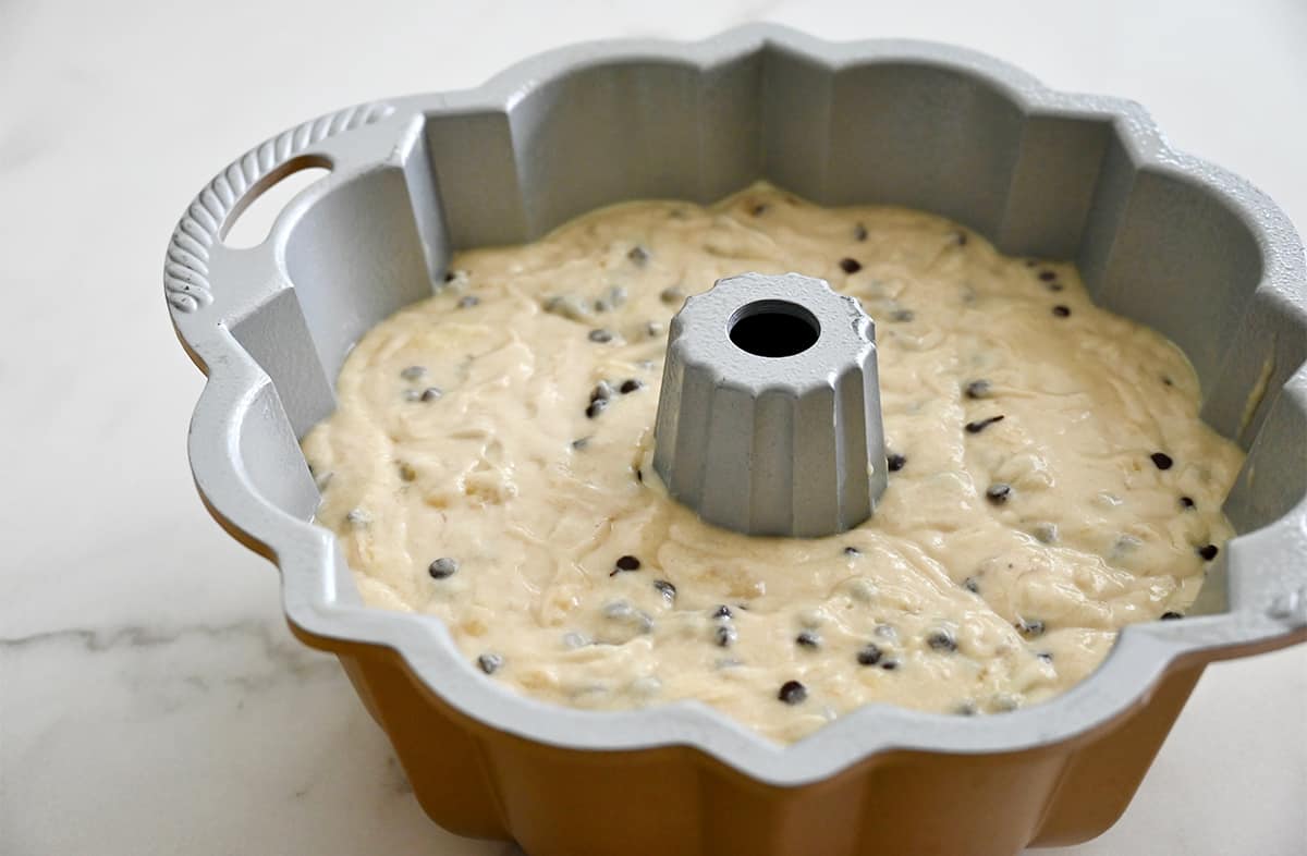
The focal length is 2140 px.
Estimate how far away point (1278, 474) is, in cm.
45.7
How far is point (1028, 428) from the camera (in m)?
0.50
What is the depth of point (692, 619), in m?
0.46
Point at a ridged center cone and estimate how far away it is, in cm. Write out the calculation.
Position in the image: (771, 406)
Edge pixels: (750, 273), (792, 535)
Apparent size = sqrt((792 - 750)**2 + (535 - 273)**2) = 265 px
True size ~ 5.9 cm
Distance = focal length * true size / apparent size = 2140 * 5.9 / 265 = 47.6 cm
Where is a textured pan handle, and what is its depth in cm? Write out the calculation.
Position in the image: (244, 192)
Edge pixels: (163, 281), (386, 104)
Apparent size = sqrt((386 - 163)**2 + (281 - 104)**2) = 285 px
True size ~ 6.8 cm
Distance = focal length * true size / apparent size = 2140 * 6.8 / 285 = 51.1 cm
